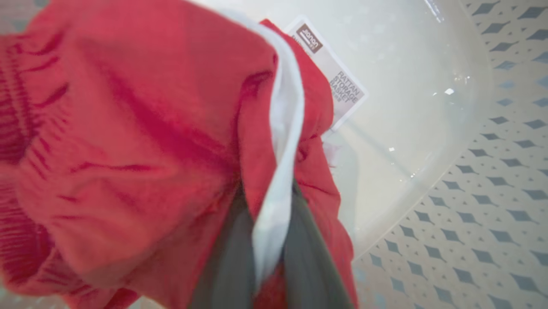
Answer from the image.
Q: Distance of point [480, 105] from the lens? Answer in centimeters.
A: ~12.0 centimeters
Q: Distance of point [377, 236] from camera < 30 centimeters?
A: yes
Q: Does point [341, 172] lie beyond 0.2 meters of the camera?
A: no
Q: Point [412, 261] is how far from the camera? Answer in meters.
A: ~0.105 meters
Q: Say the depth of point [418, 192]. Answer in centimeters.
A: ~12.7 centimeters
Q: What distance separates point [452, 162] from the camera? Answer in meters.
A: ~0.121 meters
